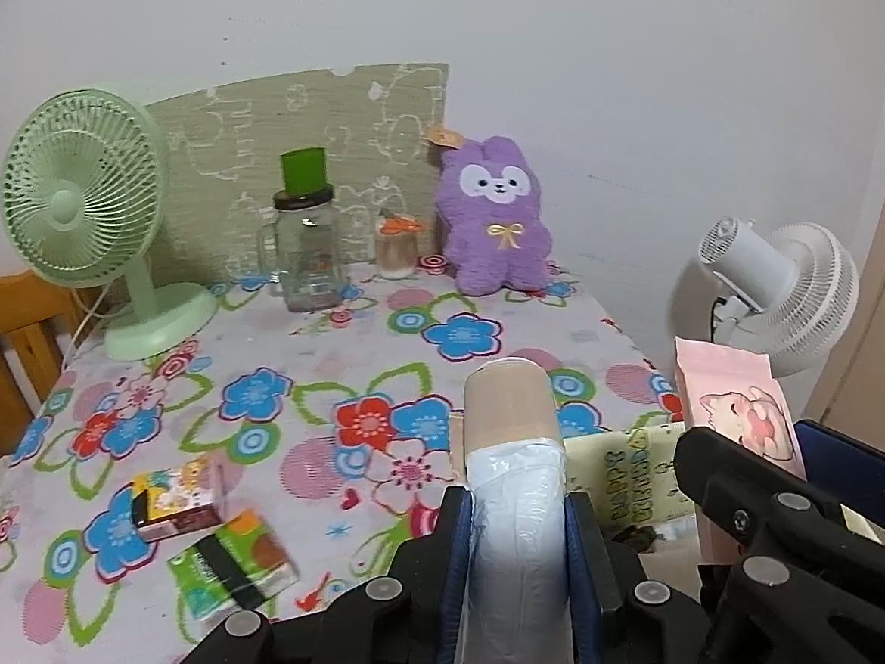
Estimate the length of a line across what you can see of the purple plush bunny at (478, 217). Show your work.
Physical size: about 12.0 cm
Edges: (445, 223), (539, 209)
Apparent size = sqrt((539 - 445)^2 + (223 - 209)^2) = 95 px
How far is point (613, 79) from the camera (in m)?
0.58
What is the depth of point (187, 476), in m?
0.27
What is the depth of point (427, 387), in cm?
41.5
